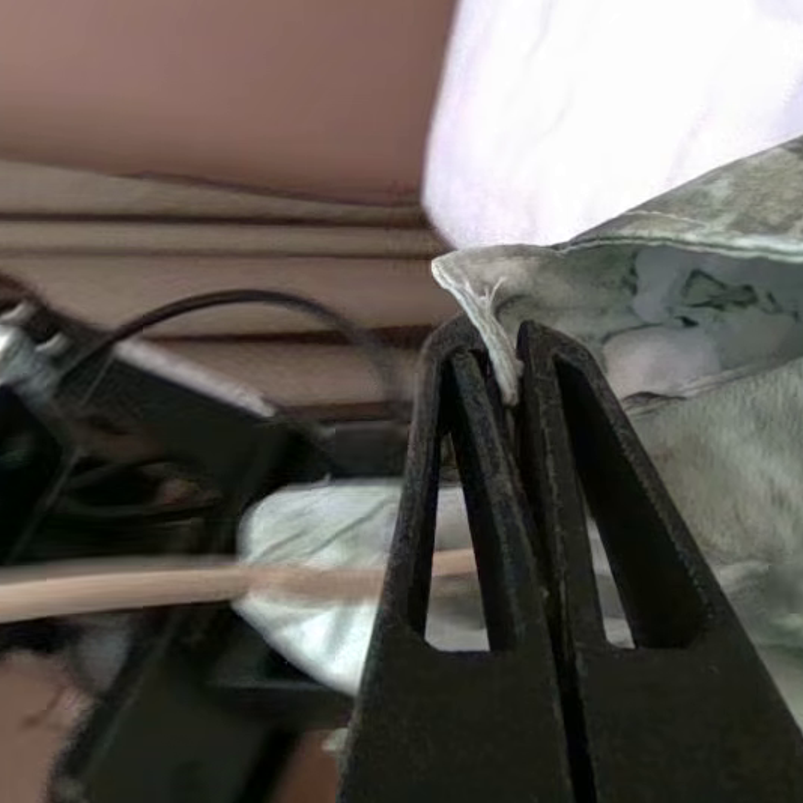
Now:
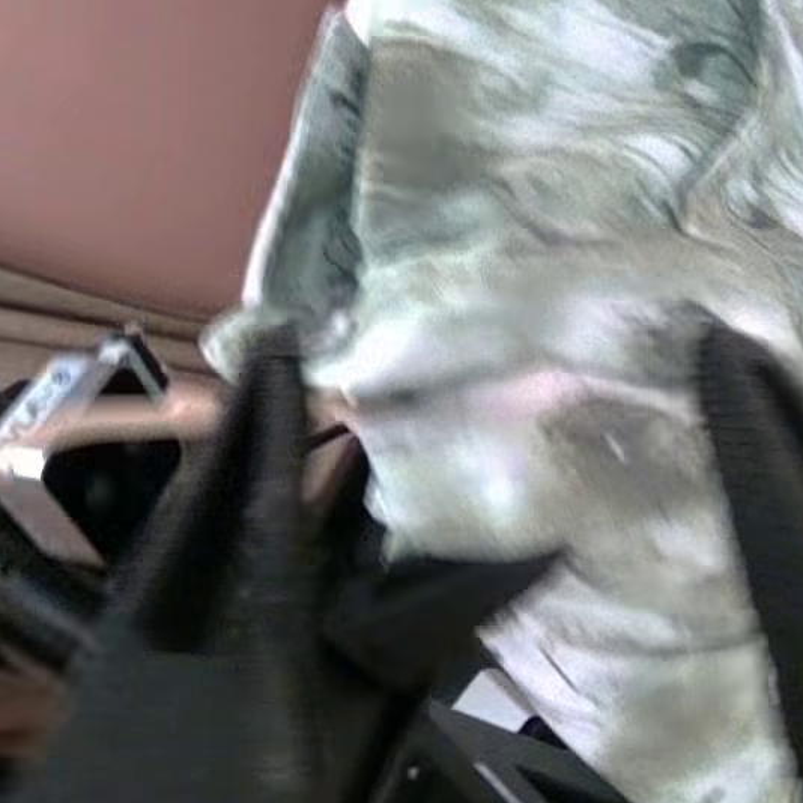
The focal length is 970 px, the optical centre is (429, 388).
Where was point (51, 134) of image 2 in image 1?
[223, 40]
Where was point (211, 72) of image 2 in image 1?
out of view
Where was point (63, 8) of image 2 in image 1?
out of view
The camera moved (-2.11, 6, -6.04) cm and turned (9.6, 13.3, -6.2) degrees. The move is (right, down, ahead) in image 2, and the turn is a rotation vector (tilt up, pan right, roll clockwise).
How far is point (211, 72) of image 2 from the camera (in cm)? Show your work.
Same point in image 1: out of view, so can't triangulate
Depth ~ 160.3 cm
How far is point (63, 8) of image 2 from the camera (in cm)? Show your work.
Same point in image 1: out of view, so can't triangulate
Depth ~ 144.3 cm
